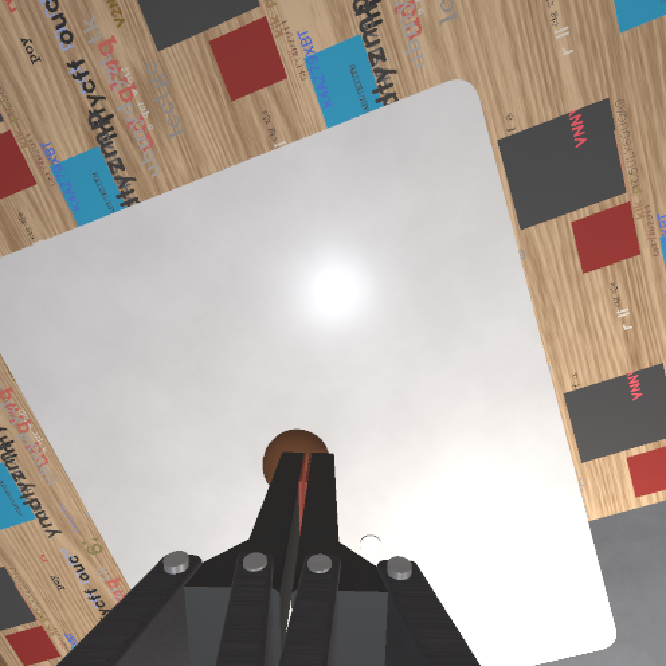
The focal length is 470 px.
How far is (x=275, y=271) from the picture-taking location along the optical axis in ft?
1.248

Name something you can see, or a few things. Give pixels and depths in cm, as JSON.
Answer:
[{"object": "coin", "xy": [369, 544], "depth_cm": 43.9}]

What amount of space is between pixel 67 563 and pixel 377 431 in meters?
0.336

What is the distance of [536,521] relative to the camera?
428 mm

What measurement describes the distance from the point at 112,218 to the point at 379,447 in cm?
29.3

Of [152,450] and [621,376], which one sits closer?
[621,376]

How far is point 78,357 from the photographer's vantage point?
1.331ft

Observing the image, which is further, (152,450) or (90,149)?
(152,450)

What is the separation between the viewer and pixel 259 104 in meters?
0.351

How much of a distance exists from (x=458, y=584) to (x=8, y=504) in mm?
437

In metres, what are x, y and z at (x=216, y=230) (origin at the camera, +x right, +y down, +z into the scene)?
(-0.092, -0.082, 0.374)

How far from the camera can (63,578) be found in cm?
46.5

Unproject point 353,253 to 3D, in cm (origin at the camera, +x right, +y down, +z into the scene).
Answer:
(1.7, -6.4, 37.4)

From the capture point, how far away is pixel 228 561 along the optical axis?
0.304 feet

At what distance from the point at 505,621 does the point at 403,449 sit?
8.36 inches

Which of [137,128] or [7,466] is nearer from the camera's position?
[137,128]

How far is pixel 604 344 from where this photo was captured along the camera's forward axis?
385 mm

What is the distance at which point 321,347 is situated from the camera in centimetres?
39.5
